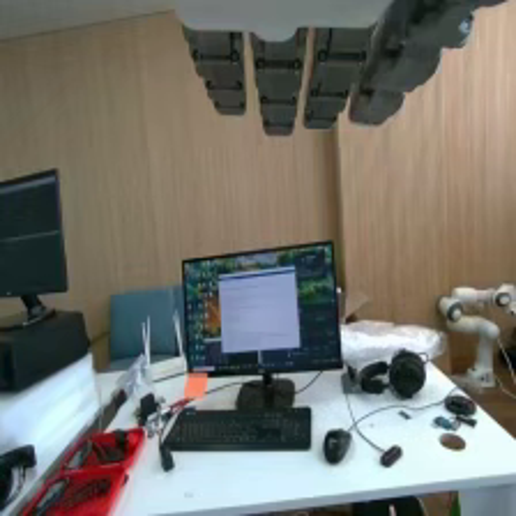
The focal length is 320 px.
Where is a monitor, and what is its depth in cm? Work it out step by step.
Pixel: (268, 312)
Endpoints: (187, 332), (337, 321)
Size in pixels = √((337 - 187)² + (332 - 321)²) = 150 px
Physical size ≈ 53.1 cm
Distance = focal length · physical size / size in pixels = 320 · 53.1 / 150 = 113.3 cm
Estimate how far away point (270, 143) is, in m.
2.63
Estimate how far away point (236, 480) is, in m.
0.80
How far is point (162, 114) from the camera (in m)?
2.62
